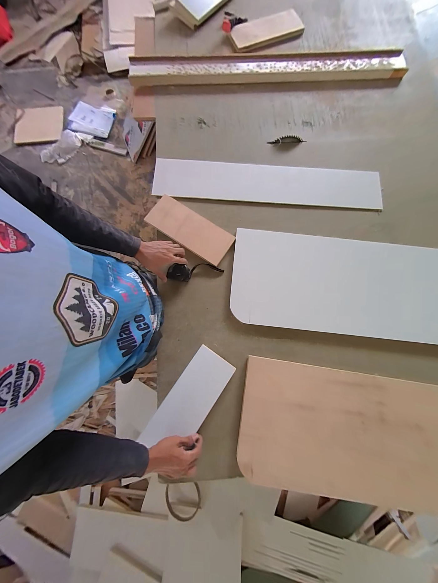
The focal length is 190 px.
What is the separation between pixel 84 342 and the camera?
0.279 meters

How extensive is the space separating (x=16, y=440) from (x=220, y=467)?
51.7 cm

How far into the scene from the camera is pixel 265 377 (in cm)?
57.3

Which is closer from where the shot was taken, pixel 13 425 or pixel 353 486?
pixel 13 425

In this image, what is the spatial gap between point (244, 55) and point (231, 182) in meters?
0.581

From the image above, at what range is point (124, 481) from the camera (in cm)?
87.0

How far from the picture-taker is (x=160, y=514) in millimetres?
845

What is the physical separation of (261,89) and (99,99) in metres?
1.788

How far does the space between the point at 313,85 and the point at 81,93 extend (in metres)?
2.118

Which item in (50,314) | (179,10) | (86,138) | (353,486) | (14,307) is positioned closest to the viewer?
(14,307)

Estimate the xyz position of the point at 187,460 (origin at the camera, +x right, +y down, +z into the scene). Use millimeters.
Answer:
(-78, 413, 461)

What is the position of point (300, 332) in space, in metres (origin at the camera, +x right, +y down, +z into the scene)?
(0.263, 0.134, 0.608)

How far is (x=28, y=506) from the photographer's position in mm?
958

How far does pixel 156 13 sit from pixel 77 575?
252.5cm

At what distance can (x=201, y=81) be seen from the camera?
78.8 cm

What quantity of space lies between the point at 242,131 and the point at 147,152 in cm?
111.9

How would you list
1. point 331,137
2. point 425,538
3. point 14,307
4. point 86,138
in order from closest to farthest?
point 14,307 → point 331,137 → point 425,538 → point 86,138

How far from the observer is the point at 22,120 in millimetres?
1682

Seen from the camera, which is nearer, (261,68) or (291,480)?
(291,480)

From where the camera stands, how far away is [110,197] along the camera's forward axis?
1.541 metres

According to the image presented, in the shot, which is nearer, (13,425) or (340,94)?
(13,425)

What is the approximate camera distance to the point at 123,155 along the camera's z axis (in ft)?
5.247

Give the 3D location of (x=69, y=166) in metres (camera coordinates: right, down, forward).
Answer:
(-1.252, -1.046, 1.578)
